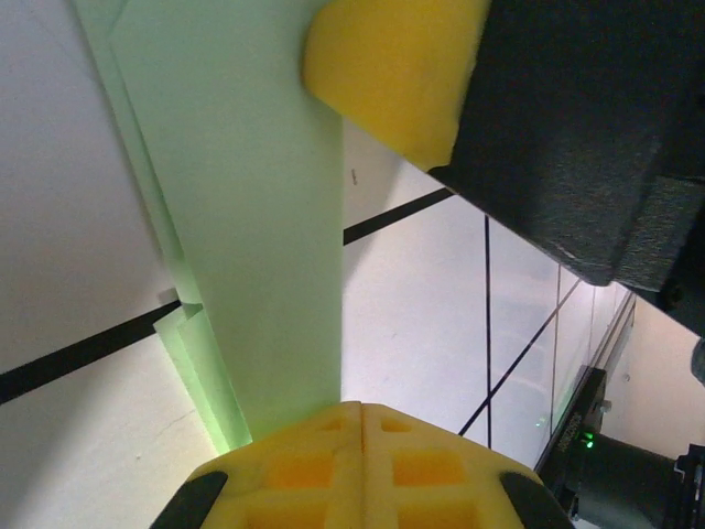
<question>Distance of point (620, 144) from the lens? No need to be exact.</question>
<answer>Around 6 centimetres</answer>
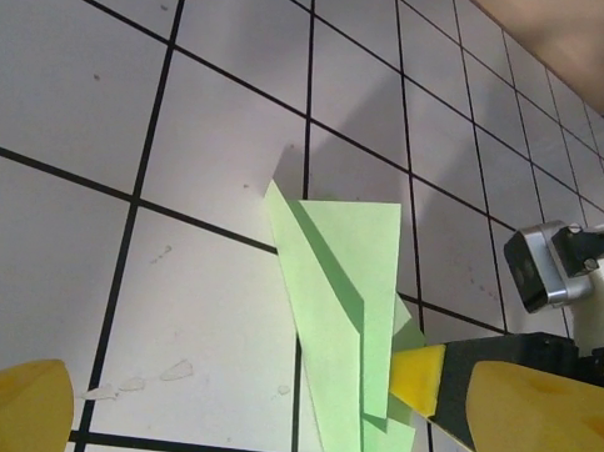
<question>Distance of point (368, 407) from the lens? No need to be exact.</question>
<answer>Around 23 centimetres</answer>
